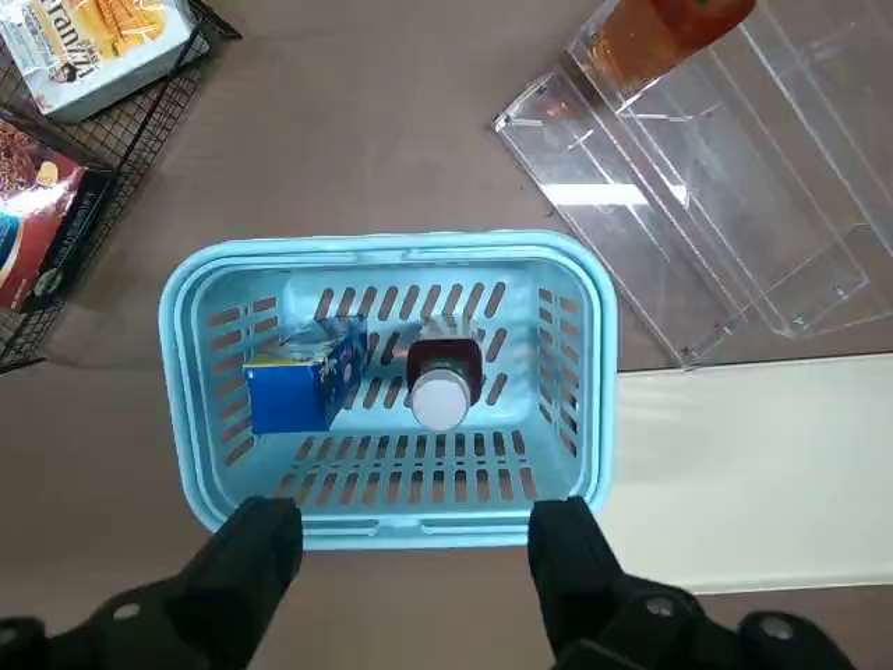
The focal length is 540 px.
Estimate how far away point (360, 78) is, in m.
0.511
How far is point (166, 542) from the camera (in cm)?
61.2
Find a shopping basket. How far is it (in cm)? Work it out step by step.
Position in the image: (403, 529)
Opposite edges: (168, 398), (617, 385)
Apparent size = sqrt((617 - 168)^2 + (398 - 385)^2) = 449 px
Actual size: about 32.2 cm
Distance from the camera = focal length * actual size / apparent size = 540 * 32.2 / 449 = 38.7 cm
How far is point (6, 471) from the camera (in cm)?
59.8
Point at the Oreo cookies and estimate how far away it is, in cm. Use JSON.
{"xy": [296, 390], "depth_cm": 38.4}
